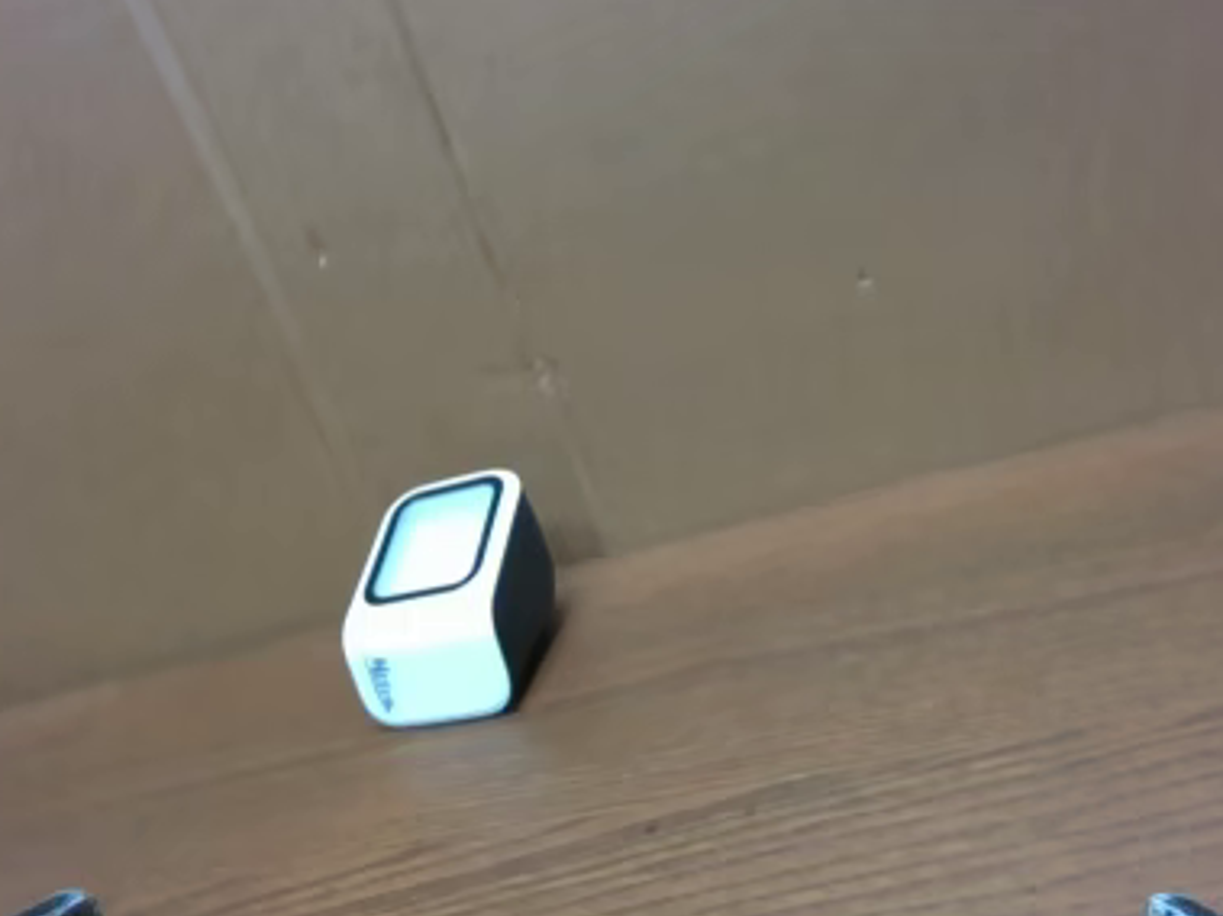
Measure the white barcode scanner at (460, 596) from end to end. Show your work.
Actual size ~ 11.2 cm
Edge pixels: (349, 611), (553, 585)
Apparent size = sqrt((553 - 349)**2 + (611 - 585)**2) = 206 px
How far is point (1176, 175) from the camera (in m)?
0.517
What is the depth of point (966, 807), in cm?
36.1
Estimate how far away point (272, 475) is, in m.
0.691
